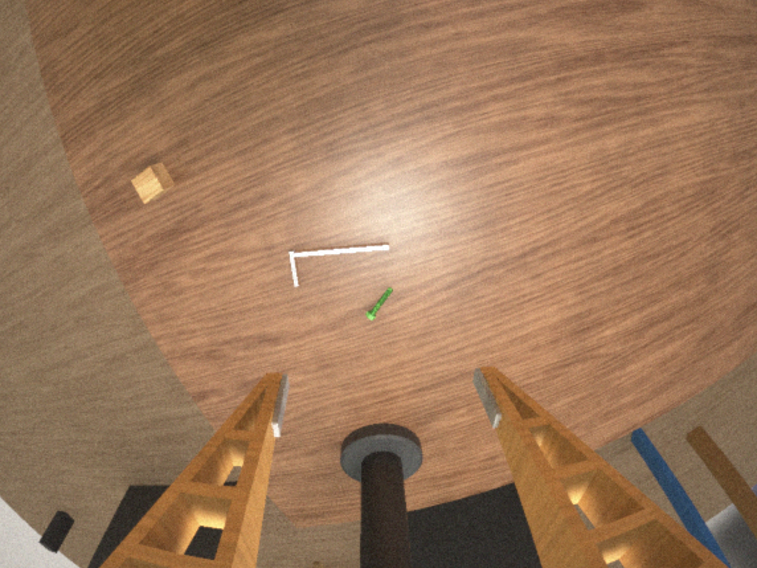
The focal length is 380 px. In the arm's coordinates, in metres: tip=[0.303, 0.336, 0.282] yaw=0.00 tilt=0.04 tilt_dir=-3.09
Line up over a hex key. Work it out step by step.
Hex key: at (327, 252)
Where the gripper would land: (370, 217)
Offset right in the image: about -0.033 m
Offset up in the image: about -0.027 m
Image right, in the arm's axes = (cos(yaw), sin(yaw)) = (cos(0.00), sin(0.00)) = (1.000, 0.000)
Image up, in the arm's axes = (-sin(yaw), cos(yaw)) = (0.000, 1.000)
Move = offset right * image right + offset up * image up = -0.033 * (1.000, 0.000) + (-0.027) * (0.000, 1.000) = (-0.033, -0.027) m
New position = tip + move = (0.303, 0.336) + (-0.033, -0.027) = (0.270, 0.309) m
Distance to move = sqrt((-0.033)^2 + (-0.027)^2) = 0.043 m
Lined up to begin with (within 0.02 m)? 0.043 >= 0.02, so no
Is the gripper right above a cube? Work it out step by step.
Cube: at (152, 183)
Where the gripper would land: (370, 217)
Offset right in the image: about -0.169 m
Offset up in the image: about 0.038 m
Image right, in the arm's axes = (cos(yaw), sin(yaw)) = (cos(0.00), sin(0.00)) = (1.000, 0.000)
Image up, in the arm's axes = (-sin(yaw), cos(yaw)) = (0.000, 1.000)
Move = offset right * image right + offset up * image up = -0.169 * (1.000, 0.000) + 0.038 * (0.000, 1.000) = (-0.169, 0.038) m
New position = tip + move = (0.303, 0.336) + (-0.169, 0.038) = (0.134, 0.374) m
Distance to move = sqrt((-0.169)^2 + 0.038^2) = 0.173 m
Lined up (within 0.02 m)? 0.173 >= 0.02, so no
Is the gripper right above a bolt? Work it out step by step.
Bolt: at (379, 305)
Where the gripper would land: (370, 217)
Offset right in the image: about 0.008 m
Offset up in the image: about -0.074 m
Image right, in the arm's axes = (cos(yaw), sin(yaw)) = (cos(0.00), sin(0.00)) = (1.000, 0.000)
Image up, in the arm's axes = (-sin(yaw), cos(yaw)) = (0.000, 1.000)
Move = offset right * image right + offset up * image up = 0.008 * (1.000, 0.000) + (-0.074) * (0.000, 1.000) = (0.008, -0.074) m
New position = tip + move = (0.303, 0.336) + (0.008, -0.074) = (0.311, 0.262) m
Distance to move = sqrt(0.008^2 + (-0.074)^2) = 0.074 m
Lined up (within 0.02 m)? 0.074 >= 0.02, so no
